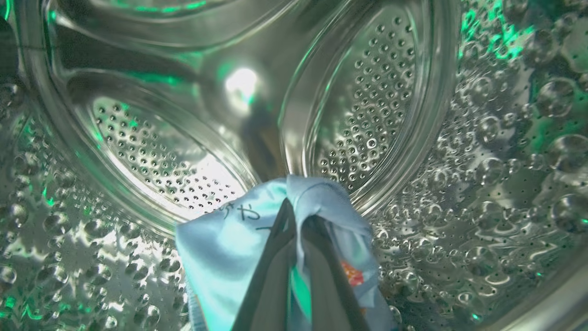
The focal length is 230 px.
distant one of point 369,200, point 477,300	point 369,200
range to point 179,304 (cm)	27.4
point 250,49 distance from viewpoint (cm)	26.4
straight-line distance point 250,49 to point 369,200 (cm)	28.4
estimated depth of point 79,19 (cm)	24.0
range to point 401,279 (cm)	23.7
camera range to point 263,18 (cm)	24.9
